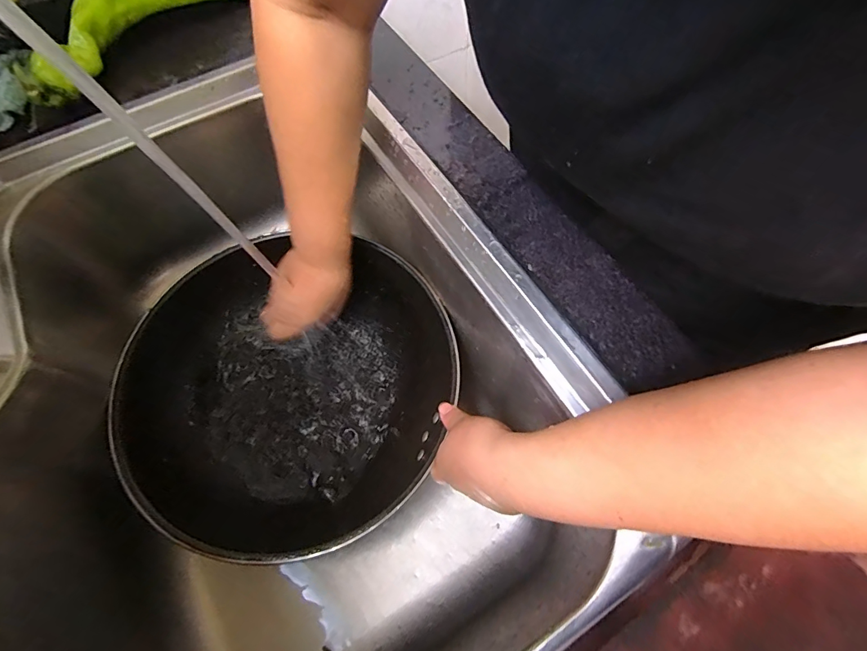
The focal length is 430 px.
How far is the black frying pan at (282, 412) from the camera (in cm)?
44.1
